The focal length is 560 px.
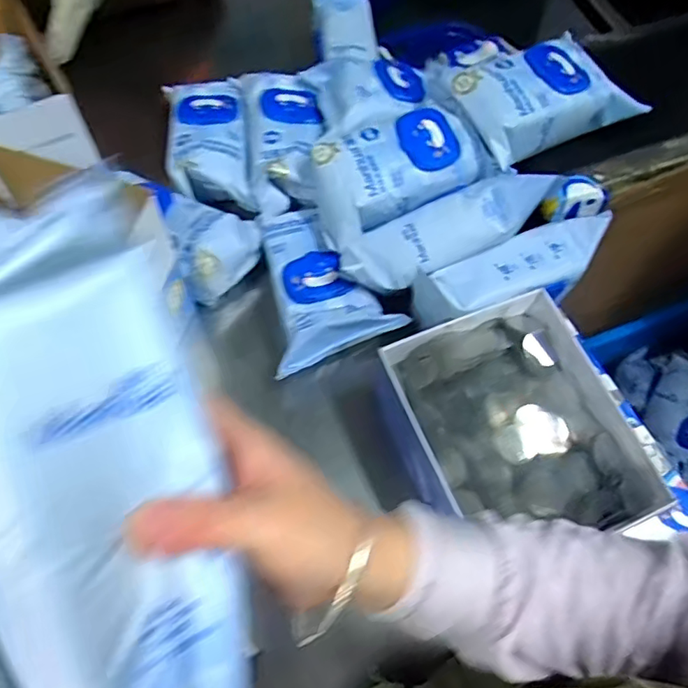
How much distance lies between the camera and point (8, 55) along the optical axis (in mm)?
667

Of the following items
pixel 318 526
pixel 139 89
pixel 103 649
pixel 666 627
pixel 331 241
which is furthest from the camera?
pixel 139 89

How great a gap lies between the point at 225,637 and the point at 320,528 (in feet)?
0.176

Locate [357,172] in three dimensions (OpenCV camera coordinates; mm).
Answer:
(15, -188, 614)

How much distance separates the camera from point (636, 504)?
0.517m

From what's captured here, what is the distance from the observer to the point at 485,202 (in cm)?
59.6

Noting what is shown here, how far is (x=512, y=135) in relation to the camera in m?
0.605

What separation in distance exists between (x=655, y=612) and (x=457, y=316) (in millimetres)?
354

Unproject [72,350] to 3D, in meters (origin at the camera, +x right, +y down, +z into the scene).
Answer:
(-0.294, 0.007, 0.603)

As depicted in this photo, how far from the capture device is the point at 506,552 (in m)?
0.269

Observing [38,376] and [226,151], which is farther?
[226,151]

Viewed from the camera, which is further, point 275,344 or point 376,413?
point 275,344

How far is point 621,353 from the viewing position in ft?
3.820

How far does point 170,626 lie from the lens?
8.08 inches

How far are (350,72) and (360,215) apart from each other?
0.195 metres

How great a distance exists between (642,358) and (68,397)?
1.043 m

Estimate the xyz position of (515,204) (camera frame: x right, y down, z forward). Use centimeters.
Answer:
(18.0, -14.7, 58.6)

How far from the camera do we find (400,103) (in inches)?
26.55

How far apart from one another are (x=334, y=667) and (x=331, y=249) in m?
0.432

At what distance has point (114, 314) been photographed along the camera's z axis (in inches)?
24.11

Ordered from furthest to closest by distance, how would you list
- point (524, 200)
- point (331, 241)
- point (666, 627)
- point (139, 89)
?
point (139, 89), point (331, 241), point (524, 200), point (666, 627)

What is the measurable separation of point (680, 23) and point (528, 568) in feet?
3.531

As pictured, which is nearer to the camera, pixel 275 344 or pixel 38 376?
pixel 38 376
